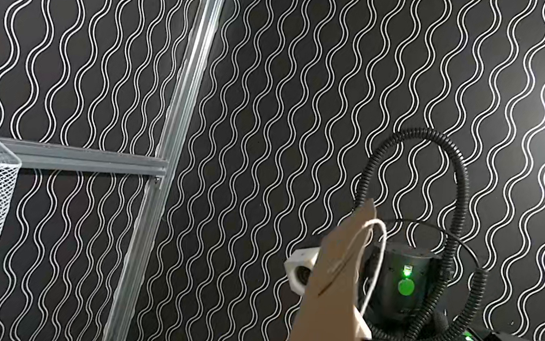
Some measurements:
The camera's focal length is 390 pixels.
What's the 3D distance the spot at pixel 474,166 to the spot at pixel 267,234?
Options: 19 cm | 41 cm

41 cm

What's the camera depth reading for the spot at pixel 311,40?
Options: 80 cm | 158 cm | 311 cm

80 cm

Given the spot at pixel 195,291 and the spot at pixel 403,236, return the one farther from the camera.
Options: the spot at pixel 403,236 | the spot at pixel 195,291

the spot at pixel 195,291

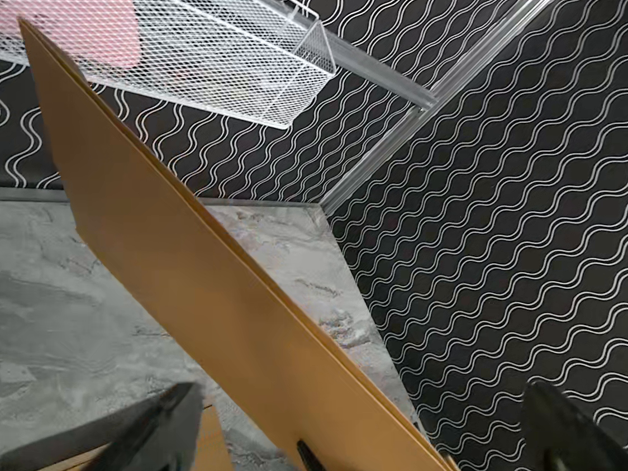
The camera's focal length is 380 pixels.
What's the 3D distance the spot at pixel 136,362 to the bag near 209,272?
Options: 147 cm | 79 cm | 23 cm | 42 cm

42 cm

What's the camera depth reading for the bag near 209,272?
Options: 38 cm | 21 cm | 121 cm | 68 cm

21 cm

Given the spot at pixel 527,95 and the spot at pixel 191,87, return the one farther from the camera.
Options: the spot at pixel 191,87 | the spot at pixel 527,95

the spot at pixel 527,95

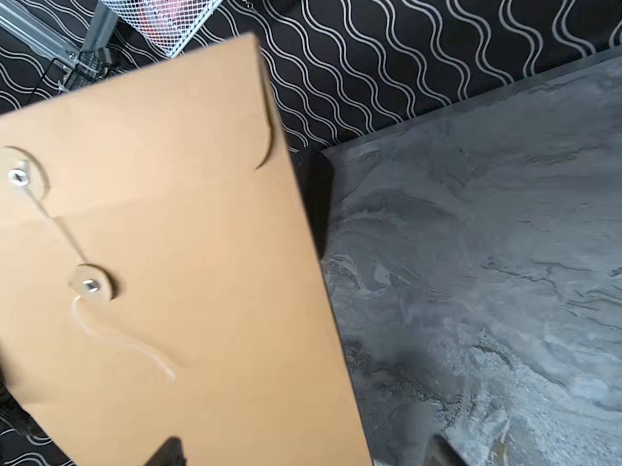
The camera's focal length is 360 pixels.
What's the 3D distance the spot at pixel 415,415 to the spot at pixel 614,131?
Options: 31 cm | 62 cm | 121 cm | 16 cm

31 cm

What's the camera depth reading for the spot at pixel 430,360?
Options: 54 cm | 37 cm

37 cm

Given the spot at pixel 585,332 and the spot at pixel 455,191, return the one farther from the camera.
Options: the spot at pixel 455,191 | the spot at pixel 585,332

the spot at pixel 455,191

